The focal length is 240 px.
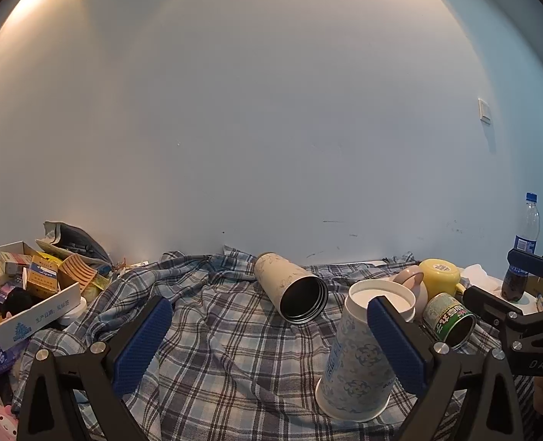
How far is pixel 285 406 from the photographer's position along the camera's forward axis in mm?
174

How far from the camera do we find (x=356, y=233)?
0.568 metres

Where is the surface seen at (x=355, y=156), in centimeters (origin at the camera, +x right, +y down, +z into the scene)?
(20.1, -15.4, 52.6)

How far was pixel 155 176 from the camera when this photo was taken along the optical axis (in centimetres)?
48.4

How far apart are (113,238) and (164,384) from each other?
0.431 m

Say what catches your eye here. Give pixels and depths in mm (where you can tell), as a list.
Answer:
- beige tumbler (293, 285)
- plaid cloth (232, 353)
- blue-patterned paper cup (358, 357): 147 mm

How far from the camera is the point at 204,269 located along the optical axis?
48.4 cm

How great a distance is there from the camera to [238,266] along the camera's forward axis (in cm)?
49.9

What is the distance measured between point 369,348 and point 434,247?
64.7 centimetres

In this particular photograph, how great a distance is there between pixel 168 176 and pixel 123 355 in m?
0.485

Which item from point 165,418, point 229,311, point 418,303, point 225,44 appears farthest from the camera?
point 225,44

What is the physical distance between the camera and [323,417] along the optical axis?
0.521 feet

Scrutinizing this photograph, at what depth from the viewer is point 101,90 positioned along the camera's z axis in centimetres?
41.0

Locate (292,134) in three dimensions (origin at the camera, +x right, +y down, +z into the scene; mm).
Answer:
(48, -193, 500)

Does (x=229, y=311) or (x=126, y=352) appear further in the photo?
(x=229, y=311)

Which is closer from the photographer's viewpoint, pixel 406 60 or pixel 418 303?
pixel 418 303

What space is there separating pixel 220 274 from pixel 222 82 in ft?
1.391

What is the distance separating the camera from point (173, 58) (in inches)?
16.69
